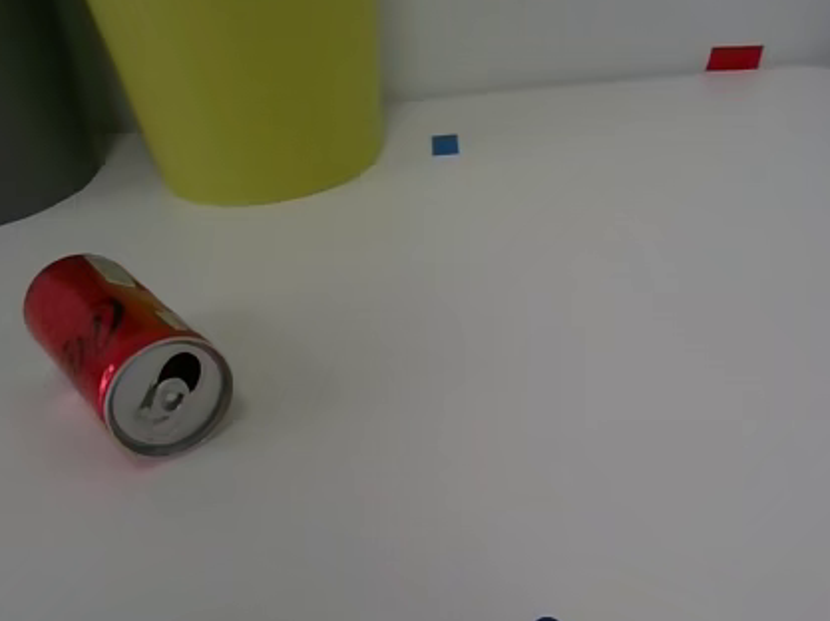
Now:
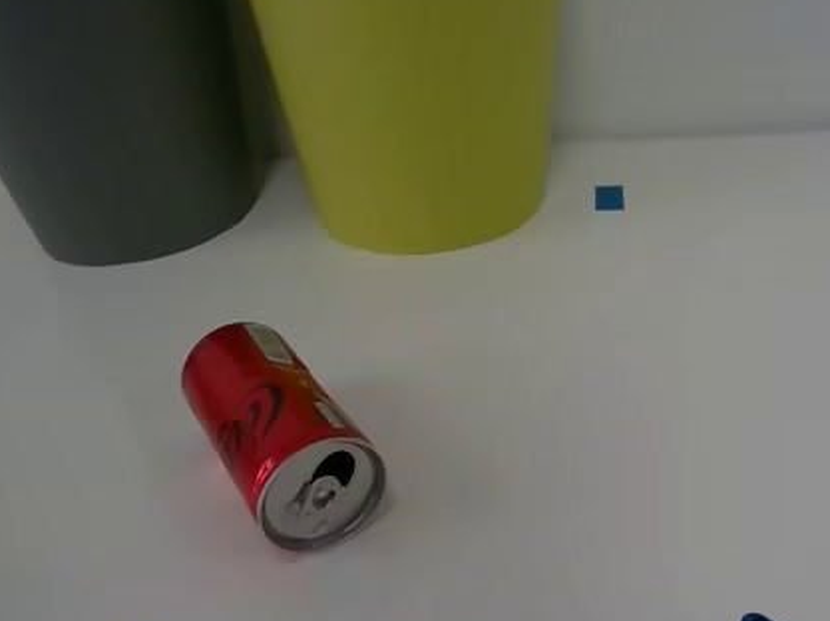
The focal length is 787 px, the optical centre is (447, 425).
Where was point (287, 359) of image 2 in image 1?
[129, 282]
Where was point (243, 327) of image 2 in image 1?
[83, 257]
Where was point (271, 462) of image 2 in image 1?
[114, 366]
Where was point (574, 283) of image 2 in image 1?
[412, 217]
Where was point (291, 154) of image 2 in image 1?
[132, 125]
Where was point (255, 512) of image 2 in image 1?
[103, 417]
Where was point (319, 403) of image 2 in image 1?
[160, 312]
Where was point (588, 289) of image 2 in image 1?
[425, 221]
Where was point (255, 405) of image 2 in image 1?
[96, 319]
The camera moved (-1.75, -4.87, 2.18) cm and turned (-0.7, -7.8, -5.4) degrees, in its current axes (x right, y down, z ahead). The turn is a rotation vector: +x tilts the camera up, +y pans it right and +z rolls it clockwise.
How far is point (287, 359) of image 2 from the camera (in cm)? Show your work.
Match in image 1: (129, 282)
Lens distortion: small
Without the rotation = (129, 282) rotated by (0.7, 7.8, 5.4) degrees = (262, 255)
Parallax in y = 255 - 359 = -104 px
Pixels from centre = 255 - 425 = -170 px
Depth = (focal length * move down - pixels from centre * move ahead) / parallax = (787 * (-4.87) - (-170) * 2.18) / (-104) = (-3832.69 - (-370.6)) / (-104) = -3462.09 / (-104) = 33.3 cm
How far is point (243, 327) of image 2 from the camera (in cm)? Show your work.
Match in image 1: (83, 257)
Lens distortion: small
Without the rotation = (83, 257) rotated by (0.7, 7.8, 5.4) degrees = (222, 228)
Parallax in y = 228 - 327 = -99 px
Pixels from centre = 228 - 425 = -197 px
Depth = (focal length * move down - pixels from centre * move ahead) / parallax = (787 * (-4.87) - (-197) * 2.18) / (-99) = (-3832.69 - (-429.46)) / (-99) = -3403.23 / (-99) = 34.4 cm
